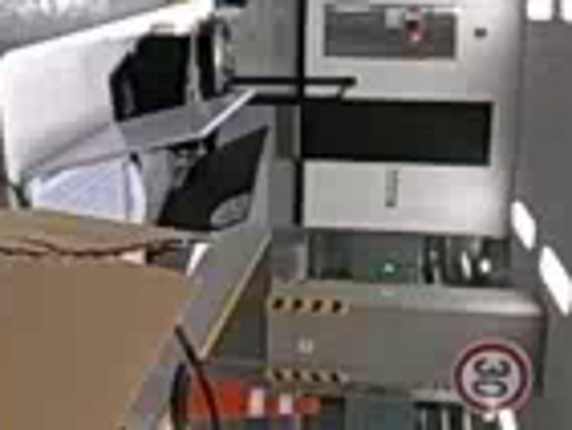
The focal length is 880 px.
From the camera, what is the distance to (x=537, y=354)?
26.777 feet

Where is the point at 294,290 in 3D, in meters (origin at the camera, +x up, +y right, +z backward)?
(-0.748, 0.081, -8.710)

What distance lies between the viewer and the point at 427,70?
10292 millimetres

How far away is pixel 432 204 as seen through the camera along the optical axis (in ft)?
34.970

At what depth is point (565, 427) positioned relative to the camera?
694.0 centimetres

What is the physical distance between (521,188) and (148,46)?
27.636 feet

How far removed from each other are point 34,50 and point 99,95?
0.839 feet

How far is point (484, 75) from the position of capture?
10172 millimetres

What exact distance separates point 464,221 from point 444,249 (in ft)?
1.430

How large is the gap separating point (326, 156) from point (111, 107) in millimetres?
9359

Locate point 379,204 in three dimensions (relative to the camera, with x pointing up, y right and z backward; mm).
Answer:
(120, 1142, -10782)

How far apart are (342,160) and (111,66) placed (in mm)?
9335

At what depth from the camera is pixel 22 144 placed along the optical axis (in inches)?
43.56

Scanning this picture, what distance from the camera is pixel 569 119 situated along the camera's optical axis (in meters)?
7.254

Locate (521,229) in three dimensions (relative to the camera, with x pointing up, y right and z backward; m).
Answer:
(-0.156, 2.518, -9.395)

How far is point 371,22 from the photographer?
1028.8 cm

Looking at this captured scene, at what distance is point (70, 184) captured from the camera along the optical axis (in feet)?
4.015
